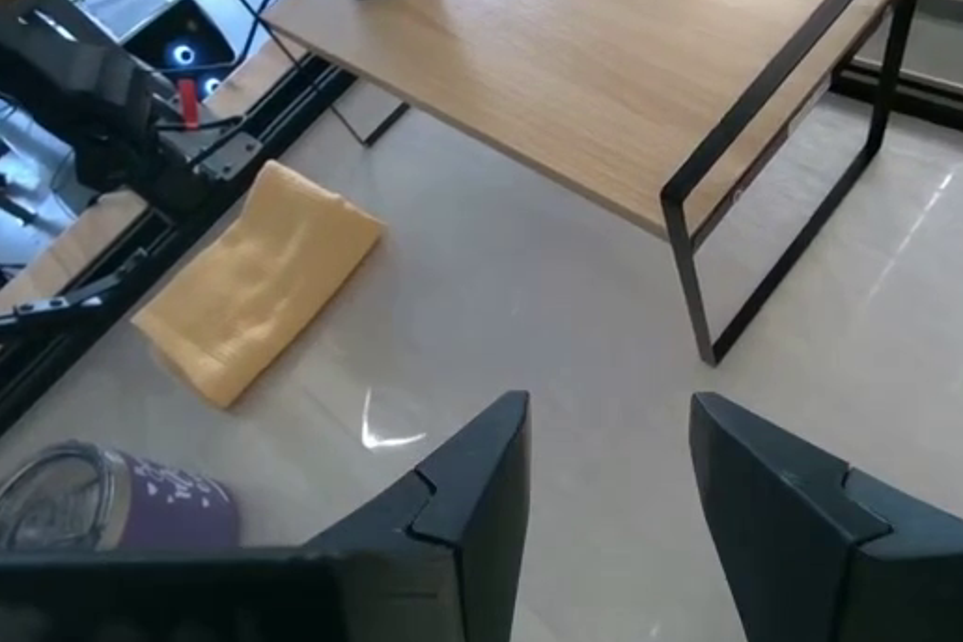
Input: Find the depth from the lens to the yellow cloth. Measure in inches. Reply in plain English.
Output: It's about 20.0 inches away.
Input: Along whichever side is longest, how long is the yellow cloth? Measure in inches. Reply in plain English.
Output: It measures roughly 7.3 inches.
